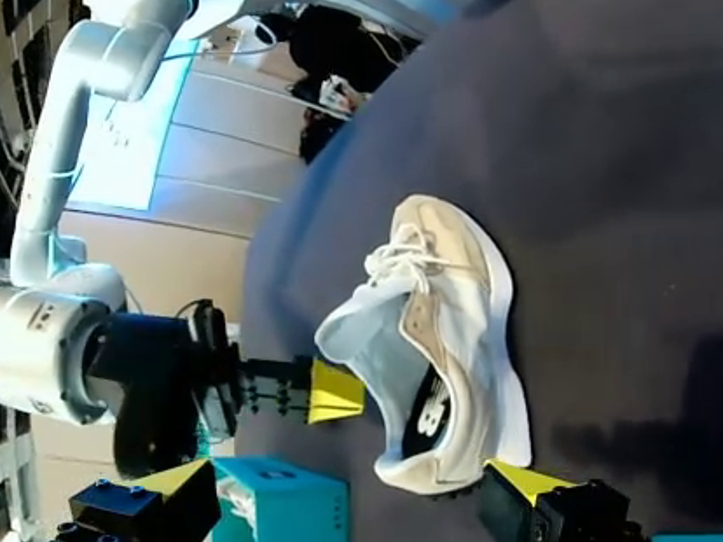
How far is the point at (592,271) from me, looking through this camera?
Around 24.7 cm
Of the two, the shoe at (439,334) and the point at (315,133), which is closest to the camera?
The shoe at (439,334)
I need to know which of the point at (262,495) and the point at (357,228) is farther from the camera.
The point at (357,228)
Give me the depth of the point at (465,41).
Around 42.7 cm
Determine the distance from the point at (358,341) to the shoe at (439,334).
Around 7.1 cm
